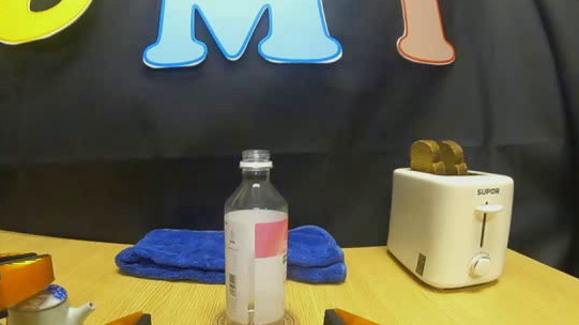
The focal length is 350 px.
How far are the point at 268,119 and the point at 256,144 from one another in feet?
0.173

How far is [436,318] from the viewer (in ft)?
1.025

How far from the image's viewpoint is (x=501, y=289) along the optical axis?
0.359 m

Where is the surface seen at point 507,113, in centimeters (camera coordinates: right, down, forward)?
(47.5, -12.0, 61.6)

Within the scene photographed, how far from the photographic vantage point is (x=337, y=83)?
1.908 feet

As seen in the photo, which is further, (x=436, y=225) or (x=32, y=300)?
(x=436, y=225)

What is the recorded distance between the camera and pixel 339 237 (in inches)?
23.63

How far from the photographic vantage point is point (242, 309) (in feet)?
0.928

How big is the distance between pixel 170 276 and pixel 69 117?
14.79 inches

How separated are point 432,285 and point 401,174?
0.655ft

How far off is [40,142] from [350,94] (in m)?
0.582

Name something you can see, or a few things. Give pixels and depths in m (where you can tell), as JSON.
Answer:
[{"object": "white toaster", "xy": [448, 228], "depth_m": 0.368}, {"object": "clear water bottle", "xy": [256, 260]}, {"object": "small white teapot", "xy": [34, 324], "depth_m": 0.175}]

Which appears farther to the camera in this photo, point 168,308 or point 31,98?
point 31,98

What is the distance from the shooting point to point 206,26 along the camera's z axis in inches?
21.48

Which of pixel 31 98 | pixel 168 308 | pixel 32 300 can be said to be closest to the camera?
pixel 32 300

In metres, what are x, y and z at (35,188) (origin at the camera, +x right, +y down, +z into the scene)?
(-0.485, 0.055, 0.522)

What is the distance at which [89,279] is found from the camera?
381 millimetres

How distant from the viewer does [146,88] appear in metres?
0.531
